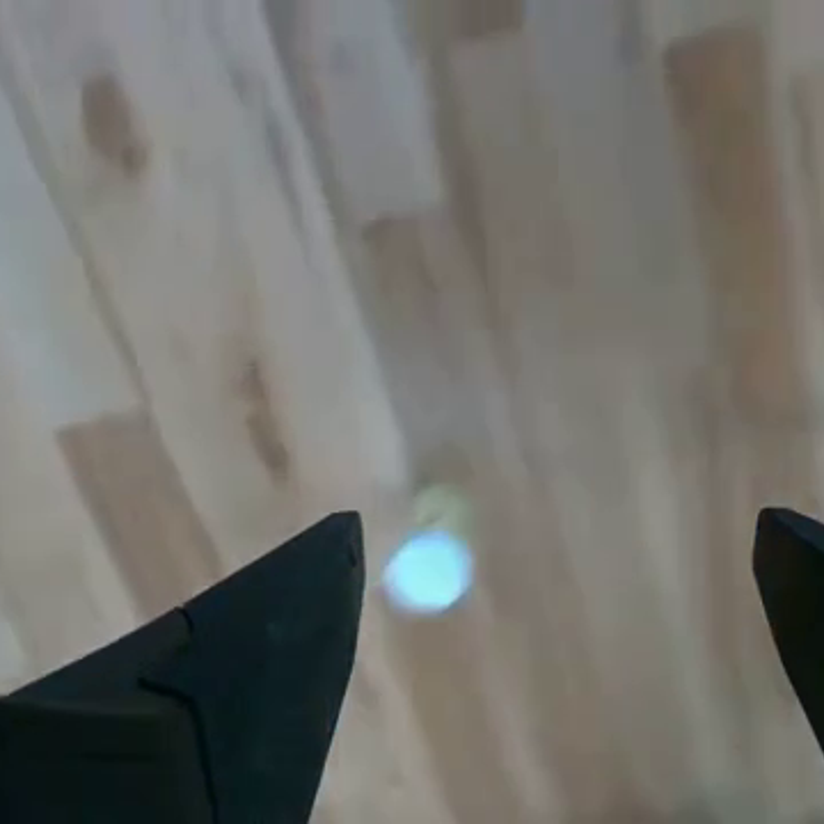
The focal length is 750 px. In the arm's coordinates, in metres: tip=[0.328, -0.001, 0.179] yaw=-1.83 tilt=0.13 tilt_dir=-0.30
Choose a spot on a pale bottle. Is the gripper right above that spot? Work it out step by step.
Pale bottle: at (429, 575)
Where the gripper would land: (525, 353)
Offset right in the picture ≈ -0.033 m
Offset up in the picture ≈ -0.066 m
Picture right, in the arm's axes = (cos(yaw), sin(yaw)) = (cos(-1.83), sin(-1.83)) = (-0.256, -0.967)
Picture up, in the arm's axes = (-sin(yaw), cos(yaw)) = (0.967, -0.256)
Move = offset right × picture right + offset up × picture up = -0.033 × (-0.256, -0.967) + (-0.066) × (0.967, -0.256) = (-0.055, 0.049) m
Target = tip + move = (0.328, -0.001) + (-0.055, 0.049) = (0.273, 0.048) m
Distance to move = √((-0.055)² + 0.049²) = 0.074 m
Lined up (within 0.02 m)? 0.074 ≥ 0.02, so no
